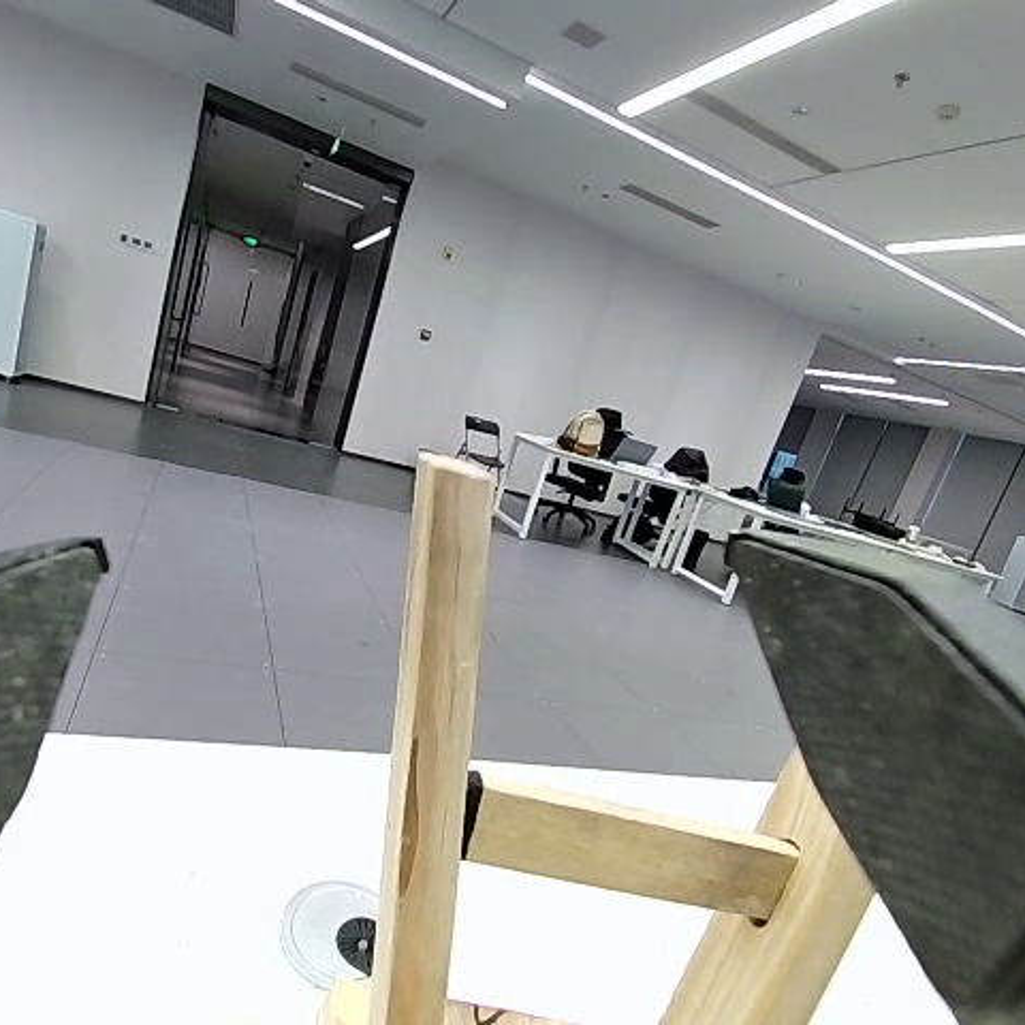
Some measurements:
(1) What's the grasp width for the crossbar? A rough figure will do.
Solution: 1 inch
